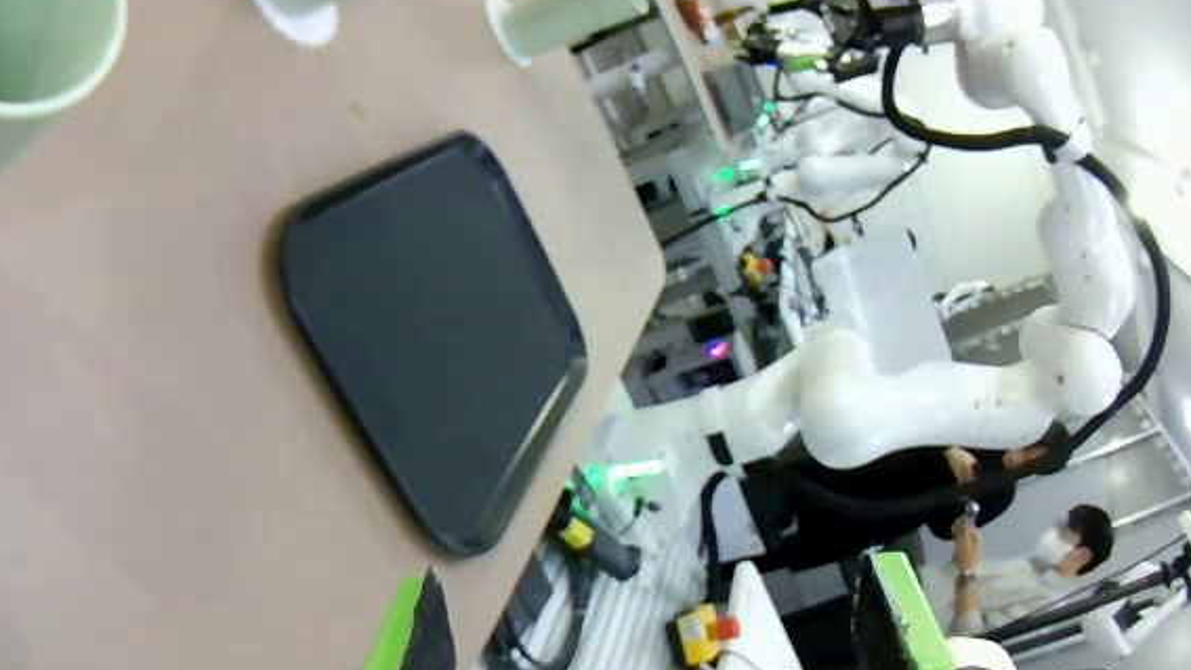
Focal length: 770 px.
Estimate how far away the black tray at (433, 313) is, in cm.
57.4
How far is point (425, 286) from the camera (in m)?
0.56
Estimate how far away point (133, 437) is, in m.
0.30
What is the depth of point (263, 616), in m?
0.34
